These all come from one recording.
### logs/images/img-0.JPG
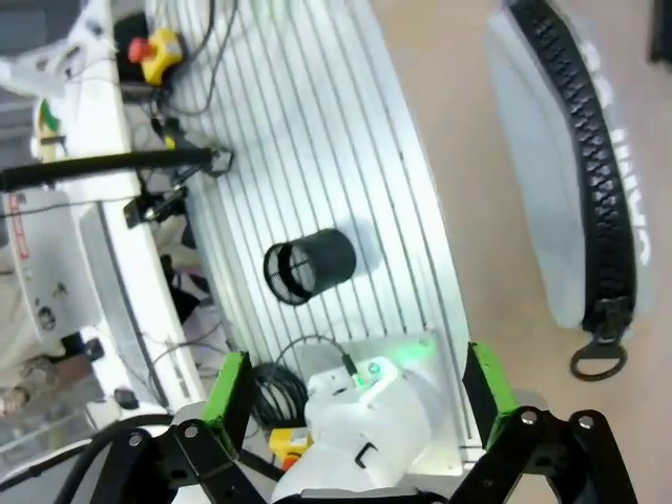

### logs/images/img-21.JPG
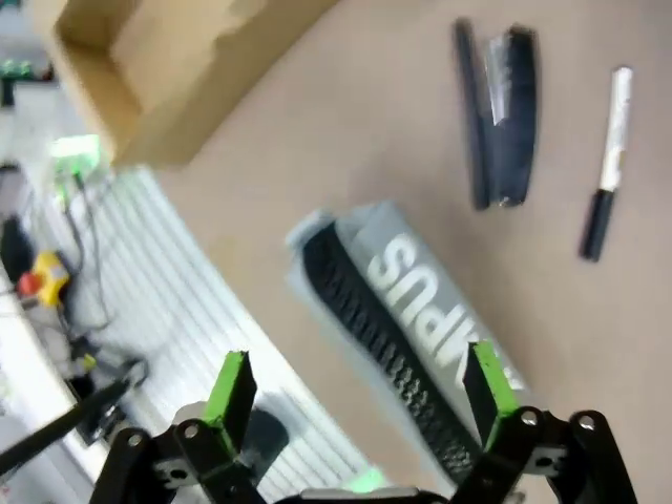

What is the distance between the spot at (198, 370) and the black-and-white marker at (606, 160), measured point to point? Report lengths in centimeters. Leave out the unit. 56.8
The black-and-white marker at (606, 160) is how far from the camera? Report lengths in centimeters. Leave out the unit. 20.8
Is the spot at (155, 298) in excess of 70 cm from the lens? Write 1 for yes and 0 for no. 0
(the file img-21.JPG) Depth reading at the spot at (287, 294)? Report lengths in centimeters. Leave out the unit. 30.5
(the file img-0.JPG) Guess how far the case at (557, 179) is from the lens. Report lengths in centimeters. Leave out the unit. 18.5
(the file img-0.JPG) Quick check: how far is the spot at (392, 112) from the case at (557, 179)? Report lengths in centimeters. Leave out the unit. 29.5
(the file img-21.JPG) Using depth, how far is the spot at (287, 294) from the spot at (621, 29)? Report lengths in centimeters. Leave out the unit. 33.3
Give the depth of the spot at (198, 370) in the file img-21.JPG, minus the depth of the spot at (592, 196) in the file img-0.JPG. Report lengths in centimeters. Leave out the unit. 37.7
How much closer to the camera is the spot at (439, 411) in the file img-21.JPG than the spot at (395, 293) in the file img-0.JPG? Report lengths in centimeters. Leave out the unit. 30.9
